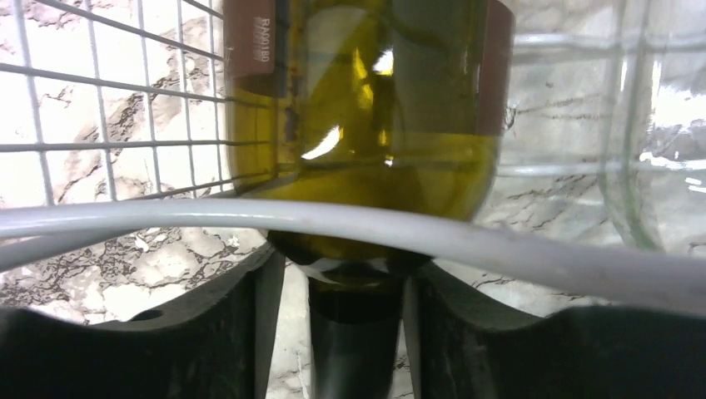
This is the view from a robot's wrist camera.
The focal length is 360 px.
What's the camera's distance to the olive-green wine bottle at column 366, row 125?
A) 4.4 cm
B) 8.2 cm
B
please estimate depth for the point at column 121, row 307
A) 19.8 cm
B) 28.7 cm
A
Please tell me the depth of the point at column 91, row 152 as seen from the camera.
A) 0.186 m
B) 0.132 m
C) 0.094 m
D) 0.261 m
A
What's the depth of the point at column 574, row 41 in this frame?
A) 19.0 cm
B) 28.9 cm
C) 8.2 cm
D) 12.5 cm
D
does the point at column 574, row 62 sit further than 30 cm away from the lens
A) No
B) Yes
A
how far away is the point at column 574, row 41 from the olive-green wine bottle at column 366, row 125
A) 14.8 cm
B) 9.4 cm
B
